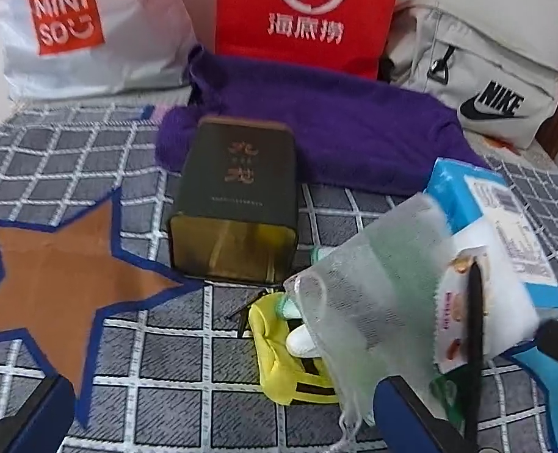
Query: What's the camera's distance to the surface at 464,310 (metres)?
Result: It's about 0.175 metres away.
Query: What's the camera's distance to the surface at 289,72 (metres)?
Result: It's about 0.471 metres away.
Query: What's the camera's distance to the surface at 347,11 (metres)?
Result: It's about 0.423 metres away.
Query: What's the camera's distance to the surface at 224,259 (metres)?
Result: It's about 0.244 metres away.
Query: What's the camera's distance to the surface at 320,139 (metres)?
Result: It's about 0.401 metres away.
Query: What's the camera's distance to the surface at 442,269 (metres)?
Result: It's about 0.183 metres away.
